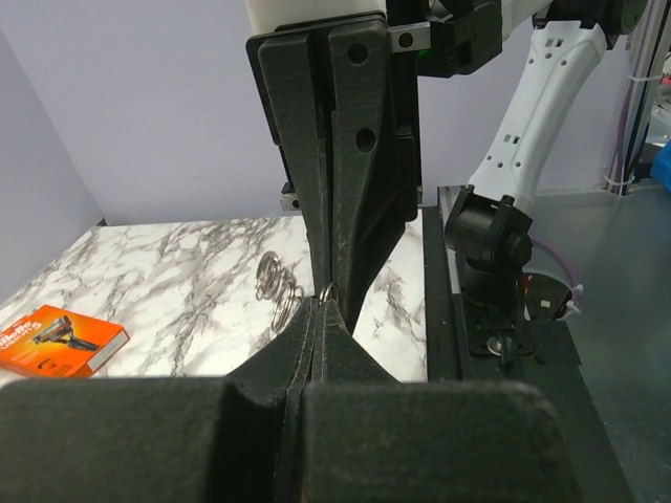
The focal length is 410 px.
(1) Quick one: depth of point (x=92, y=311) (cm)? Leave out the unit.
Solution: 64.0
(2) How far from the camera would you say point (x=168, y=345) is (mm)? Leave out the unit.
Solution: 553
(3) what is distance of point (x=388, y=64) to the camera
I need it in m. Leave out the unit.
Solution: 0.154
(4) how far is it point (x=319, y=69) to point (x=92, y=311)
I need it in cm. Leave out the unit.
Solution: 63.2
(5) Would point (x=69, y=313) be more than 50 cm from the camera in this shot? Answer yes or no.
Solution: Yes.
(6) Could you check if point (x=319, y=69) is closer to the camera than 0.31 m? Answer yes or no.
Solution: Yes.
